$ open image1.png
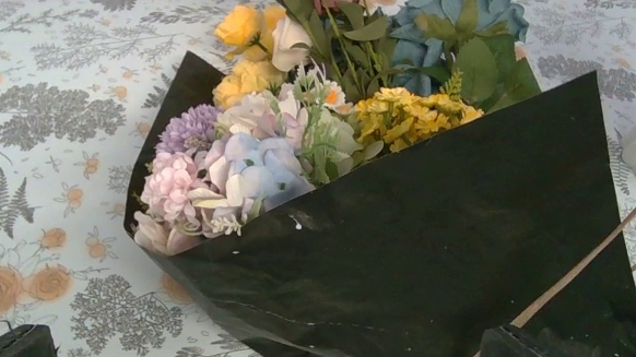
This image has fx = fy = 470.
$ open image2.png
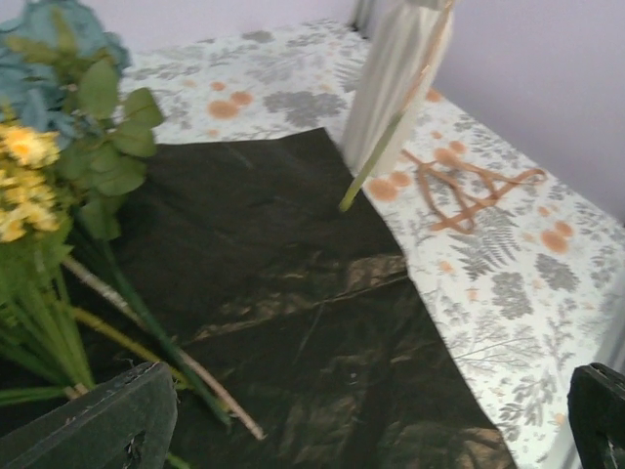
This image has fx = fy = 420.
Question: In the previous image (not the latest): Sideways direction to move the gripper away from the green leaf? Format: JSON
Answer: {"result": "left"}

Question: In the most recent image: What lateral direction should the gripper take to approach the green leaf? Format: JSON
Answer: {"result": "left"}

